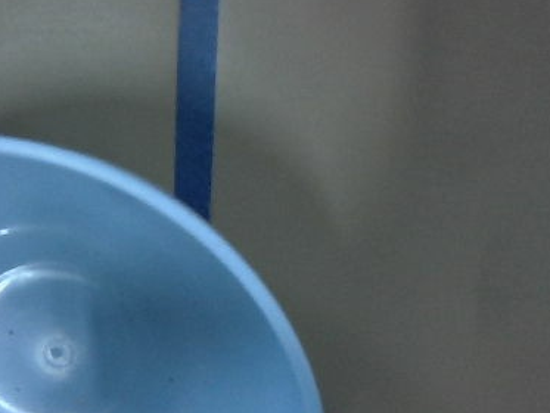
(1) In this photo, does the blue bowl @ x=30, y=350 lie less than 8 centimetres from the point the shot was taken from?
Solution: no
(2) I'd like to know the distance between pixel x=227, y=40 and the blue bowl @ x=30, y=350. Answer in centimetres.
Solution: 9.8
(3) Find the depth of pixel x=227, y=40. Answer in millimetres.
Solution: 172
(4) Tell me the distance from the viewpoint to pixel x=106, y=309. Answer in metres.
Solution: 0.181
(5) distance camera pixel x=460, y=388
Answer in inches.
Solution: 7.8
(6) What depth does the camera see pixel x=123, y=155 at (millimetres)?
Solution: 177
